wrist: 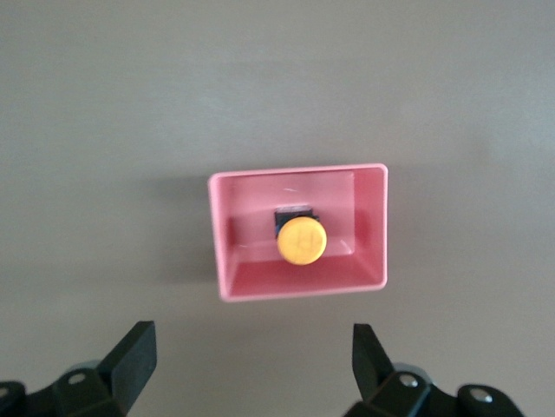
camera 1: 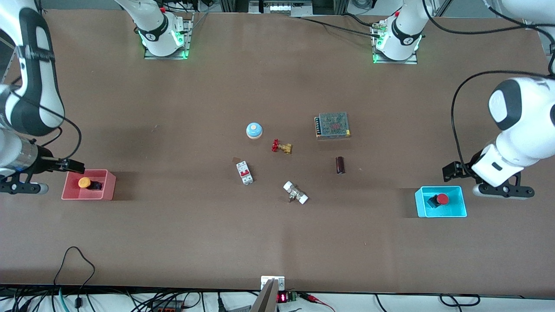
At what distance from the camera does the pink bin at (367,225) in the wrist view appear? 32cm
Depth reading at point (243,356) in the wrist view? 37cm
